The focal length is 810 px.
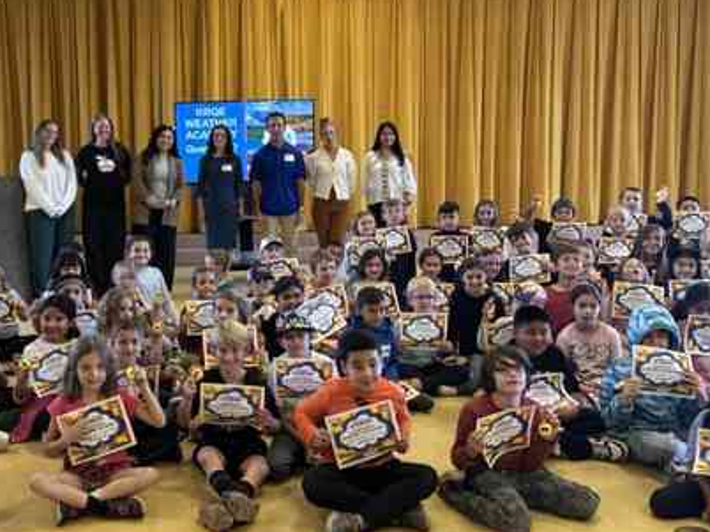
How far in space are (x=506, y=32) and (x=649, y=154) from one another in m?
2.25

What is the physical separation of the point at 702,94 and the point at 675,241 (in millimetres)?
4258

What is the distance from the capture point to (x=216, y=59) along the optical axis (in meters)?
8.48

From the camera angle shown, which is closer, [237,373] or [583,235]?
[237,373]

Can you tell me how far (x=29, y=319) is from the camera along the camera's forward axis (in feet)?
15.1

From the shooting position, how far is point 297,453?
3511 millimetres

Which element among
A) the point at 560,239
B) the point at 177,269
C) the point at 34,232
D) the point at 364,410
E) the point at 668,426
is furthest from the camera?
the point at 177,269

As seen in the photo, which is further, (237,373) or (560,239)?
(560,239)

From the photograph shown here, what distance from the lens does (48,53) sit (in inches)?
331

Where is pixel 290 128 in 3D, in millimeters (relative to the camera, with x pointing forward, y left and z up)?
(8571, 695, 1470)

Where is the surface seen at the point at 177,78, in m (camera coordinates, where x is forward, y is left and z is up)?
(8.50, 1.91, 2.01)

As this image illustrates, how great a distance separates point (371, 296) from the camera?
4.39m

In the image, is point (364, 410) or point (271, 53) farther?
point (271, 53)

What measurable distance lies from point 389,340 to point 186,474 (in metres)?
1.50

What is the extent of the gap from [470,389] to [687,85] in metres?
6.56

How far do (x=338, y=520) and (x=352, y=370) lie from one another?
547 mm

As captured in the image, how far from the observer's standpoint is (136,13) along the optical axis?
8326 mm

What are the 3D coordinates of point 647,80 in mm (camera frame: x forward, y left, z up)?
(9679, -3322, 2138)

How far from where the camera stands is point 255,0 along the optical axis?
332 inches

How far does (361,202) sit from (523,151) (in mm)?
2001

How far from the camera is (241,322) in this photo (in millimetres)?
4110

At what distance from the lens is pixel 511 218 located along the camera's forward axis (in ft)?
31.0

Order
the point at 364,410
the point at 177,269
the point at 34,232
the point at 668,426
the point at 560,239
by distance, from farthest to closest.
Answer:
the point at 177,269 → the point at 34,232 → the point at 560,239 → the point at 668,426 → the point at 364,410
